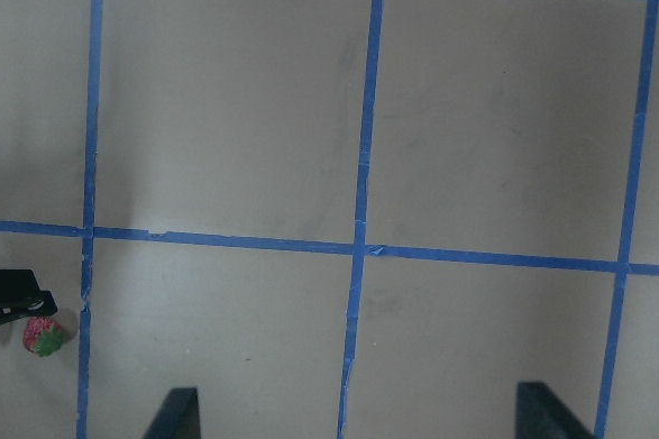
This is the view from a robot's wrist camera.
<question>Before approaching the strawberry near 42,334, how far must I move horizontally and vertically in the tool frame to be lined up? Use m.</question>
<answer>Left: 0.252 meters; down: 0.081 meters</answer>
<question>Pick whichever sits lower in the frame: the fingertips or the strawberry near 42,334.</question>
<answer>The fingertips</answer>
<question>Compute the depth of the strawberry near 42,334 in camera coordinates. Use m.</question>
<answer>0.453 meters</answer>
